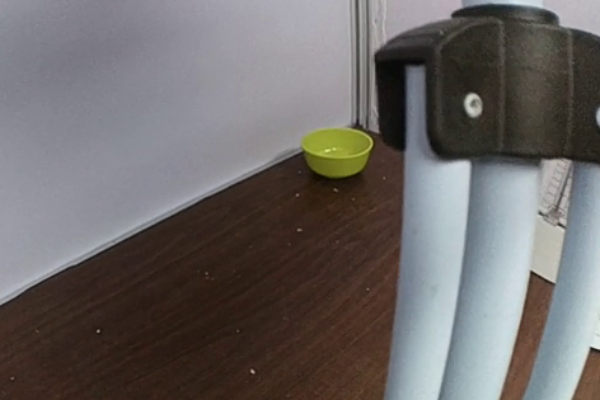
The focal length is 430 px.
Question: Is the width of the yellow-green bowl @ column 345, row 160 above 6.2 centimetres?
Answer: yes

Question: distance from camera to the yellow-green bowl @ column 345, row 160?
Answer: 60.9 centimetres

